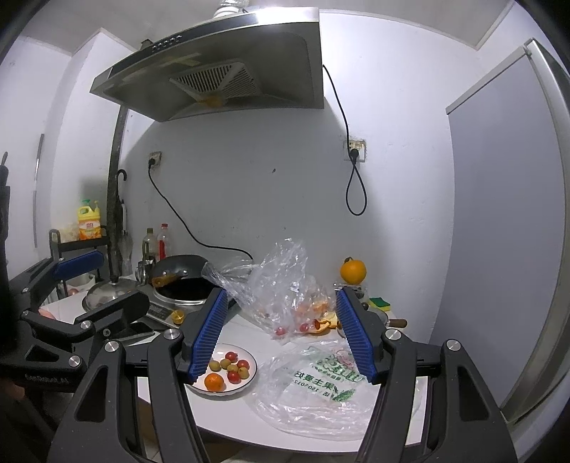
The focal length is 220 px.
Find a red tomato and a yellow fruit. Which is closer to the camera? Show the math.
Red tomato: pixel (234, 378), depth ~ 38.1 cm
Yellow fruit: pixel (353, 270), depth ~ 74.3 cm
Compare the depths: 38.1 < 74.3
Closer to the camera: red tomato
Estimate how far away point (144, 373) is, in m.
0.061
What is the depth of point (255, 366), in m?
0.423
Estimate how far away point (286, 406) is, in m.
0.320
